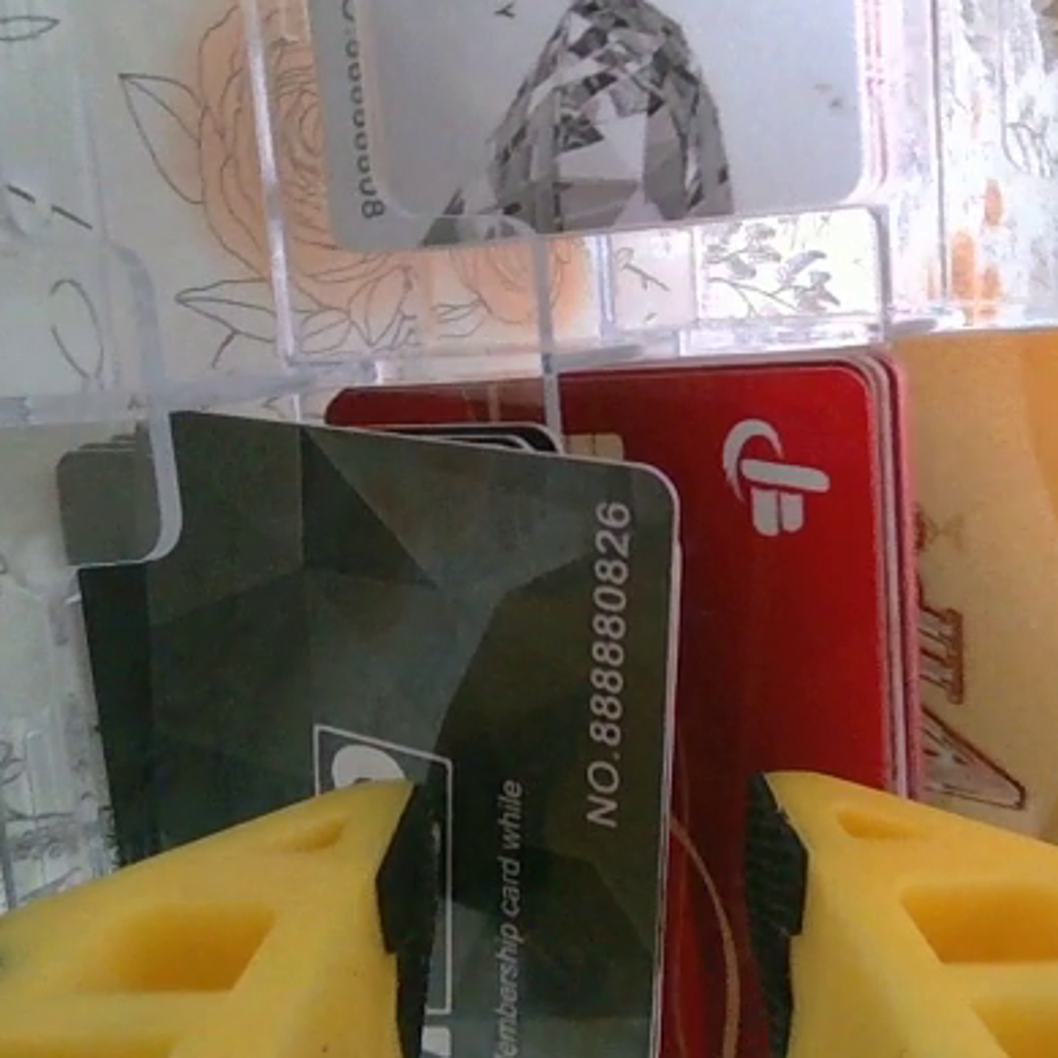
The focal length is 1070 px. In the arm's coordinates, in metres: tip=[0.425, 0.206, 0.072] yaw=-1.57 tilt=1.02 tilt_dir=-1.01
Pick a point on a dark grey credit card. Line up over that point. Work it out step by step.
Dark grey credit card: at (373, 605)
Where the gripper would land: (203, 735)
Error right in the image ~ -0.014 m (as if seen from straight overhead; perspective puts the point's pixel right of the landing spot)
Error up in the image ~ 0.020 m
Image right, in the arm's axes = (cos(yaw), sin(yaw)) = (cos(-1.57), sin(-1.57)) = (0.001, -1.000)
Image up, in the arm's axes = (-sin(yaw), cos(yaw)) = (1.000, 0.001)
Move = error right * image right + error up * image up = -0.014 * (0.001, -1.000) + 0.020 * (1.000, 0.001) = (0.020, 0.014) m
Target = tip + move = (0.425, 0.206) + (0.020, 0.014) = (0.445, 0.220) m
Length of the move = sqrt(0.020**2 + 0.014**2) = 0.024 m
Lined up already (within 0.02 m)? 0.024 >= 0.02, so no
